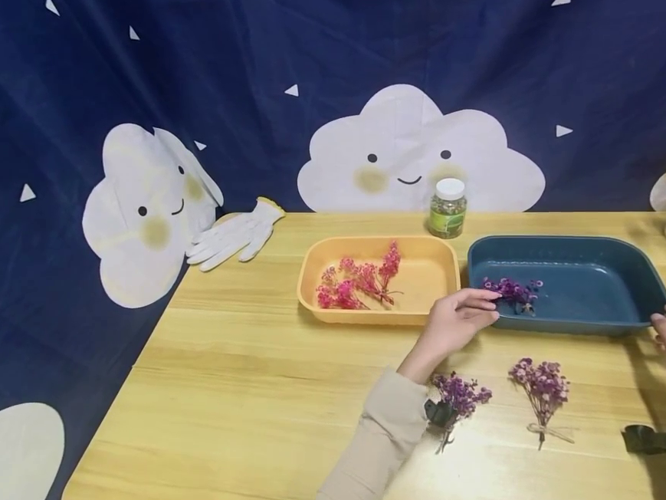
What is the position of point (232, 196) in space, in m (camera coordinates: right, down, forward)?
(-0.214, -0.127, 0.774)

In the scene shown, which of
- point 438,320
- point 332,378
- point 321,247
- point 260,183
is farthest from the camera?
point 260,183

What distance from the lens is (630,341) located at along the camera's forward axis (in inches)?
18.80

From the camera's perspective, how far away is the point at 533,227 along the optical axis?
623 mm

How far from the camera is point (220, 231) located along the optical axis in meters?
0.77

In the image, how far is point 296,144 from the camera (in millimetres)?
674

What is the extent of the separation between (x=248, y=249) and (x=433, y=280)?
14.30 inches

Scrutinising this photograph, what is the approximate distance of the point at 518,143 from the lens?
594 mm

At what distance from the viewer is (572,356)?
1.565ft

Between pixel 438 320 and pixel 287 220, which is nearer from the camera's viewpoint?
pixel 438 320

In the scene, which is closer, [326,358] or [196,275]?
[326,358]

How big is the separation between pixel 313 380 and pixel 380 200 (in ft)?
1.33

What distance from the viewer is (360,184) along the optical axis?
714 millimetres

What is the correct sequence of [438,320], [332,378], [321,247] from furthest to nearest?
[321,247], [332,378], [438,320]

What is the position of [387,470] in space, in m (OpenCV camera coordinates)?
(0.056, 0.255, 0.374)

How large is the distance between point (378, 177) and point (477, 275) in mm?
274

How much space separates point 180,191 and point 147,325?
0.28 meters

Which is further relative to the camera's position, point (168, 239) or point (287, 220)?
point (287, 220)

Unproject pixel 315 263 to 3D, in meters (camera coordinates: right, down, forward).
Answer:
(-0.031, 0.028, 0.662)

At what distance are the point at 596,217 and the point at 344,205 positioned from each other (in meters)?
0.47

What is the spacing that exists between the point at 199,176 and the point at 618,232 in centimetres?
80.1

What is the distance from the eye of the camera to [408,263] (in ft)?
2.03

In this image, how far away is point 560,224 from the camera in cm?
62.4
